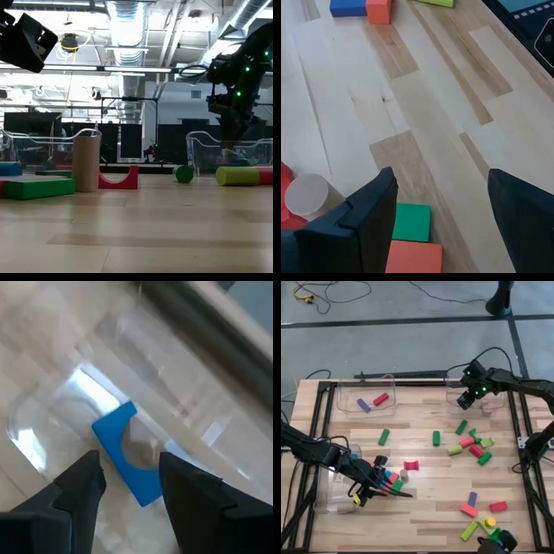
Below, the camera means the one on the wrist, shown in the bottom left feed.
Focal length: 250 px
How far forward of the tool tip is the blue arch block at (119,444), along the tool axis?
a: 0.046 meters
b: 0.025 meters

a

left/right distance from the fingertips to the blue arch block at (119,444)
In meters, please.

0.003 meters left.

